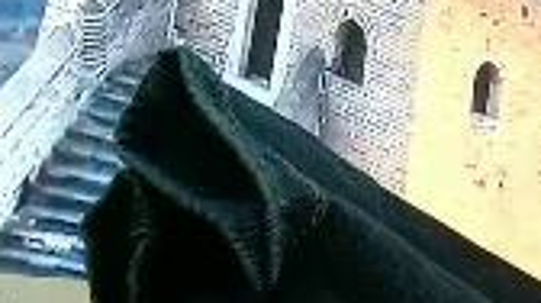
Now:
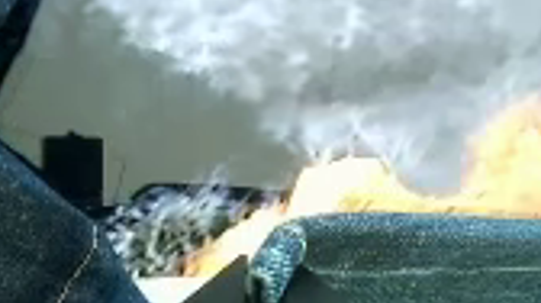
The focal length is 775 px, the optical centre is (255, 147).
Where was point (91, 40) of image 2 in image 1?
out of view
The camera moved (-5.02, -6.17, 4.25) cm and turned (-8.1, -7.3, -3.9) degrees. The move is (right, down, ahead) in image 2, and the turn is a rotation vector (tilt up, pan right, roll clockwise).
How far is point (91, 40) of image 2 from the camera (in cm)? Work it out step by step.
Same point in image 1: out of view, so can't triangulate
Depth ~ 30.0 cm
